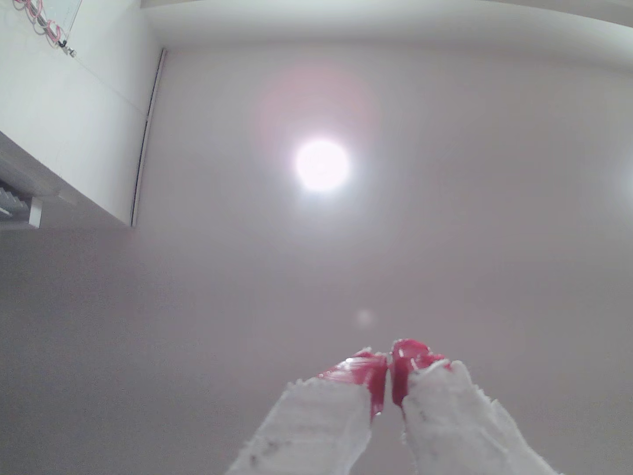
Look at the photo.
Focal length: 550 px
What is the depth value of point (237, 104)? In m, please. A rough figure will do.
Estimated at 1.02 meters.
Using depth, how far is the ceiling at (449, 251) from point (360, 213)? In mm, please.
~169 millimeters
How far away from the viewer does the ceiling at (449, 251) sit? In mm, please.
919 millimeters from the camera.
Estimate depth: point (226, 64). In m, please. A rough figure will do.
1.04 meters or so.
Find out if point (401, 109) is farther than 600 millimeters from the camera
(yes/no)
Yes
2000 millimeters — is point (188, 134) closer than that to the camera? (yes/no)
Yes
